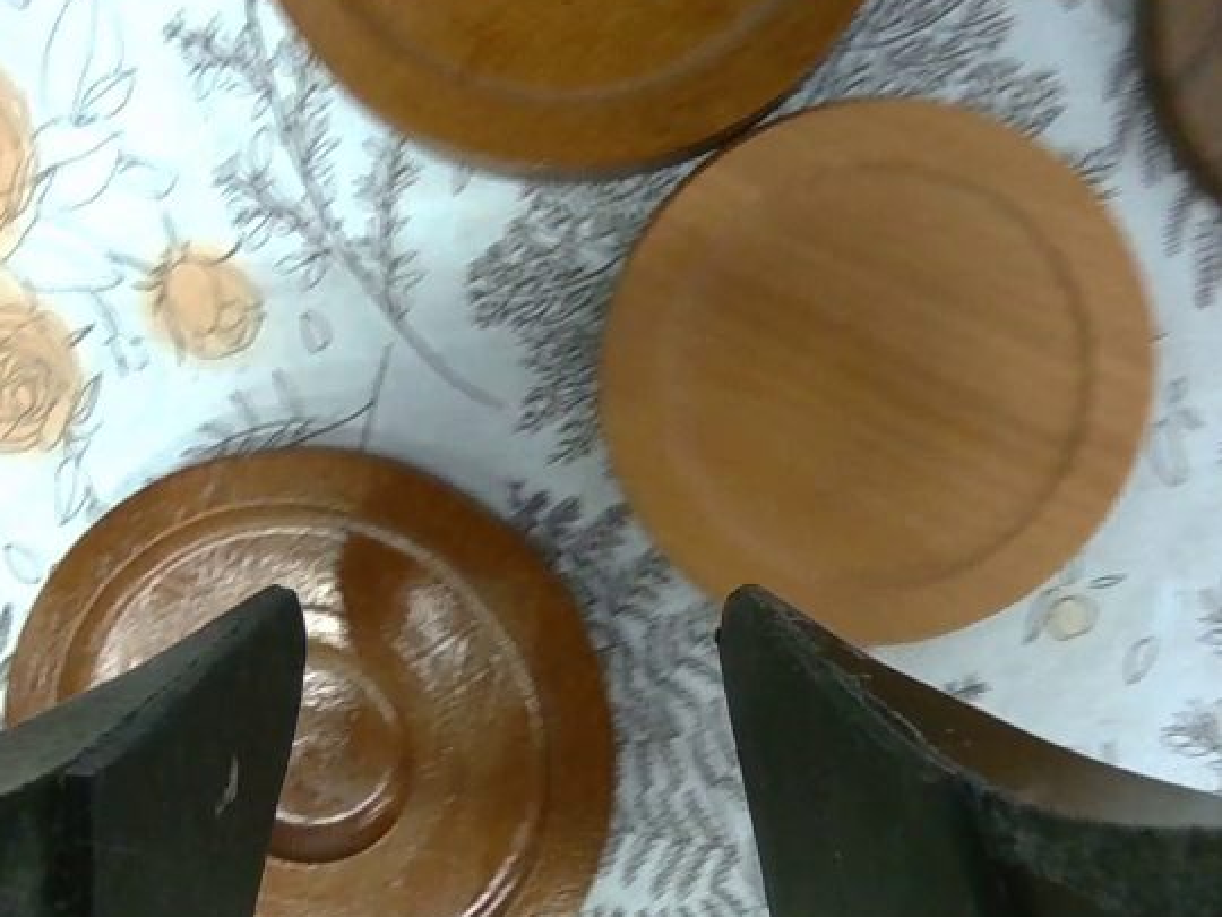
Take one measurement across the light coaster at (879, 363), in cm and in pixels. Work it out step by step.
Real size ≈ 9.0 cm
Edges: (618, 277), (1138, 454)
Size in the image = √((1138 − 618)² + (454 − 277)²) = 549 px
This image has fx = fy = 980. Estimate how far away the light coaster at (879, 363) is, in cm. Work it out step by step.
Distance from the camera = focal length × real size / size in the image = 980 × 9.0 / 549 = 16.1 cm
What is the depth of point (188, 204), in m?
0.173
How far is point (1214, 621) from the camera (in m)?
0.167
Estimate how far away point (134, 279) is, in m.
0.175
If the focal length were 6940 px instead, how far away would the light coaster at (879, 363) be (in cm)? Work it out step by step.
Distance from the camera = focal length × real size / size in the image = 6940 × 9.0 / 549 = 113.8 cm
